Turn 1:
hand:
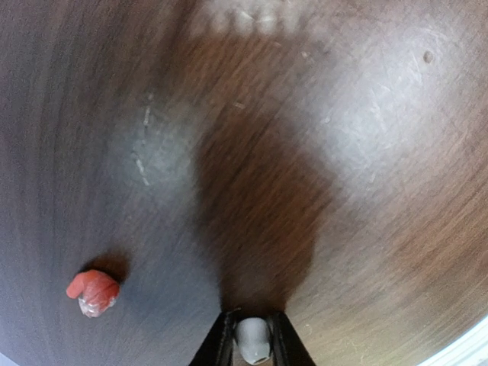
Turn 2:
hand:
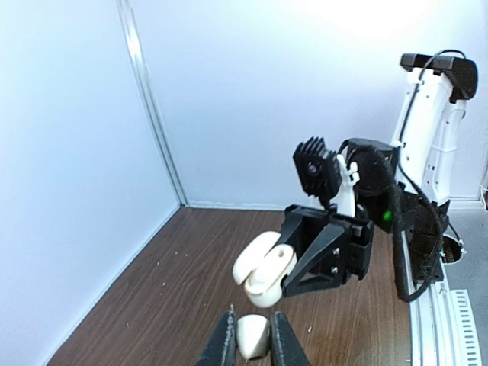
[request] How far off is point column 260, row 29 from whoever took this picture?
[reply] 56.5 cm
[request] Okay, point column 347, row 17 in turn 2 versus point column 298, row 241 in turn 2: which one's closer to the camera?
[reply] Point column 298, row 241 in turn 2
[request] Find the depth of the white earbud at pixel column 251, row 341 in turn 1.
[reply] 8.1 cm
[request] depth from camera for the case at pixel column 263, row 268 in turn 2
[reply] 18.6 cm
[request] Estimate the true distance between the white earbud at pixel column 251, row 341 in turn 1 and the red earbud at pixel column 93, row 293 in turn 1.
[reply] 6.0 cm
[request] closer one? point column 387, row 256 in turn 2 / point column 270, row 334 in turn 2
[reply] Point column 270, row 334 in turn 2
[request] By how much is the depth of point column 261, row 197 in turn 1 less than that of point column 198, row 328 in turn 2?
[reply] 38.2 cm
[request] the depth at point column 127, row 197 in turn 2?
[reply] 71.2 cm
